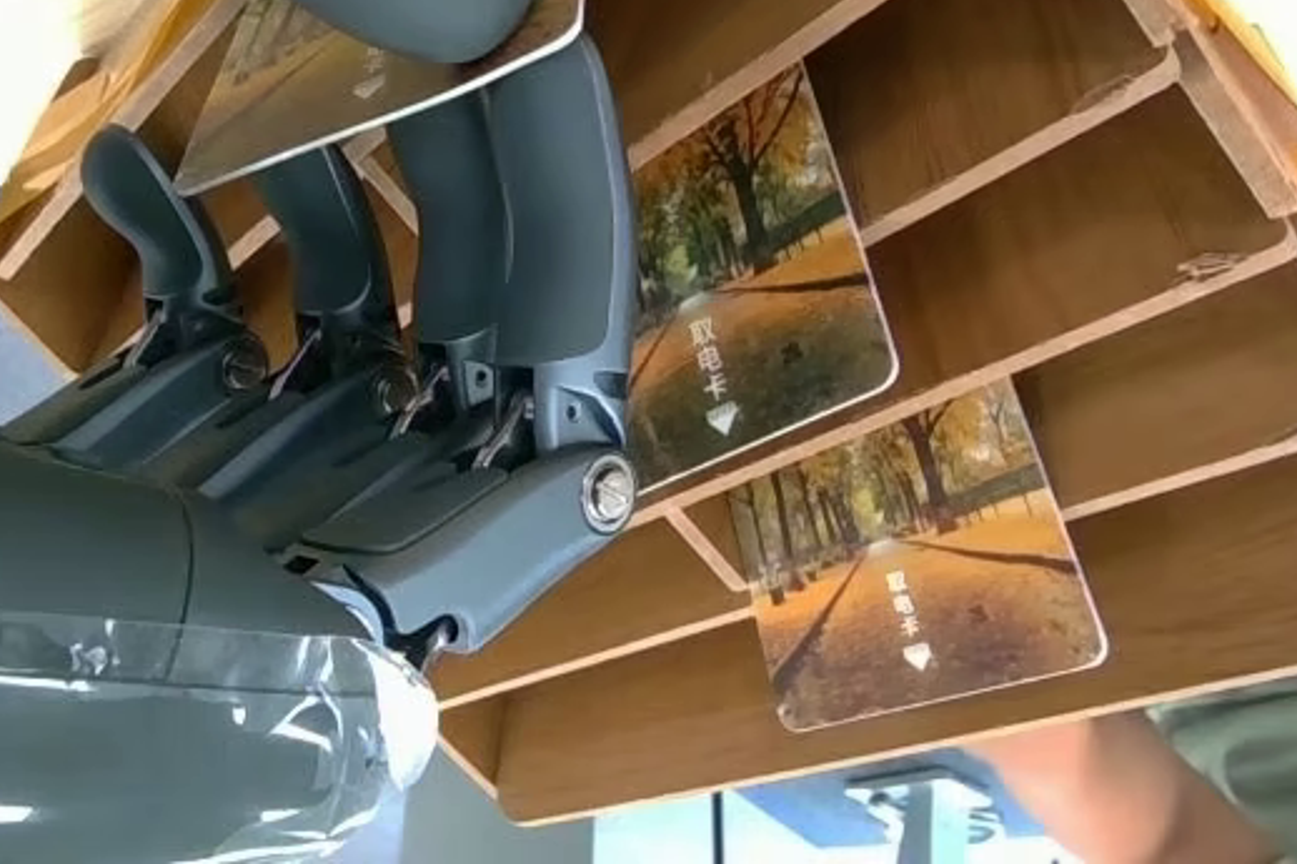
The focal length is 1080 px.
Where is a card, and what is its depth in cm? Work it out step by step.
Position in the image: (922, 602)
Endpoints: (756, 620), (1060, 518)
Apparent size = √((1060 − 756)² + (620 − 518)²) = 321 px
Actual size ≈ 5.2 cm
Distance = focal length × actual size ÷ apparent size = 1080 × 5.2 ÷ 321 = 17.5 cm
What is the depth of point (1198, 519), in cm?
17.9
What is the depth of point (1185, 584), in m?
0.176
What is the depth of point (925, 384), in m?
0.169
